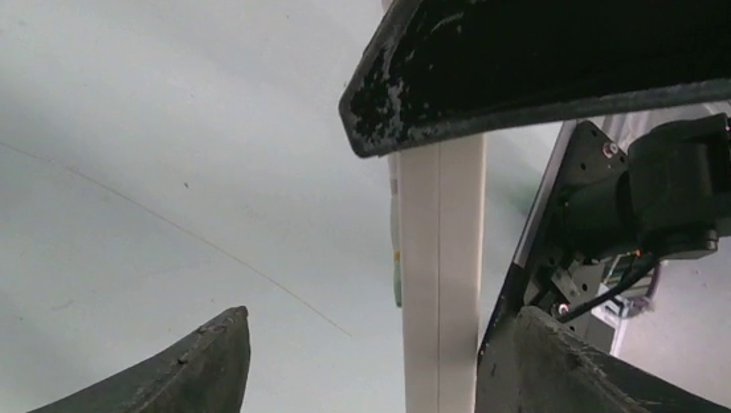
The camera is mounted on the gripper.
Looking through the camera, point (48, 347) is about 0.285 metres away.
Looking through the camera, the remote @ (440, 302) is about 0.135 metres away.
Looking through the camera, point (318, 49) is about 0.409 metres away.
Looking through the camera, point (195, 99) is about 0.357 metres away.
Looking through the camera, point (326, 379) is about 0.347 metres away.
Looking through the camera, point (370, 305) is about 0.375 metres away.
